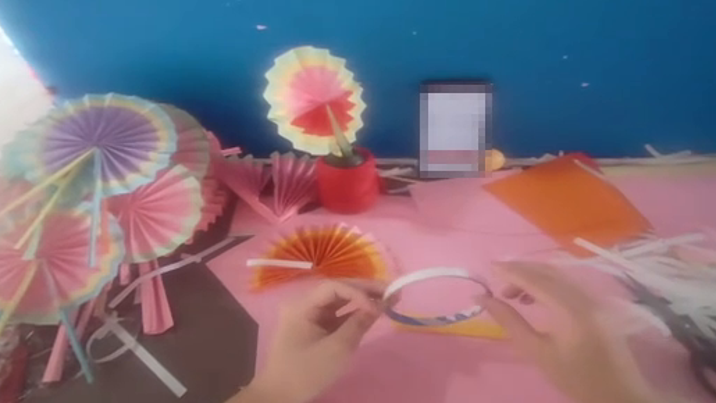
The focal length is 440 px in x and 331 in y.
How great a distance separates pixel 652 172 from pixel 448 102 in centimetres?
27.0

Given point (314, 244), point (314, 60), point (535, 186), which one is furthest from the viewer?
point (535, 186)

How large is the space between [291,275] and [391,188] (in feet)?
0.624

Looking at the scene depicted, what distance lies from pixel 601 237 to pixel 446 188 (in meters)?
0.171

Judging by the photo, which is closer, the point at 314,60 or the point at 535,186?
the point at 314,60

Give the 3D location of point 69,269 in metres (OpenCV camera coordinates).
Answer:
(-0.262, 0.081, 0.405)

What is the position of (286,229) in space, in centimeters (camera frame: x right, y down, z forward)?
(-7.8, 3.9, 48.7)

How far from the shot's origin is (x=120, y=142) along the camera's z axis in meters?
0.421

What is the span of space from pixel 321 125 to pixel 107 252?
25.3 cm

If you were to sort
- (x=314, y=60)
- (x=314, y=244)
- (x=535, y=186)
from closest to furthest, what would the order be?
(x=314, y=60) → (x=314, y=244) → (x=535, y=186)

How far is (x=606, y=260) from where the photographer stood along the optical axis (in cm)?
45.0

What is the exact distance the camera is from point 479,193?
0.524 meters

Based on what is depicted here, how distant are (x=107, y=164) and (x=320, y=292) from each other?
10.60 inches

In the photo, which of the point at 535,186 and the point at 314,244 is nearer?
the point at 314,244

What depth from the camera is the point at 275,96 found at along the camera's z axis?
0.384m

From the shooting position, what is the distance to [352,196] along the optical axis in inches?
19.16

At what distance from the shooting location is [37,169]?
41.5cm

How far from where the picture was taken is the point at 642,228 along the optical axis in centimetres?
46.9

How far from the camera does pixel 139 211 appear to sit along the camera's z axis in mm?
445

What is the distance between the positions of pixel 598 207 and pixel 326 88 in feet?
1.100

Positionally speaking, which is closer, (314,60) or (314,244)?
(314,60)

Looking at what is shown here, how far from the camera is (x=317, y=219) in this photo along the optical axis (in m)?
0.499

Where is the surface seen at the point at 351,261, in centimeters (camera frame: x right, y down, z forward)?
(-0.7, 7.6, 44.4)
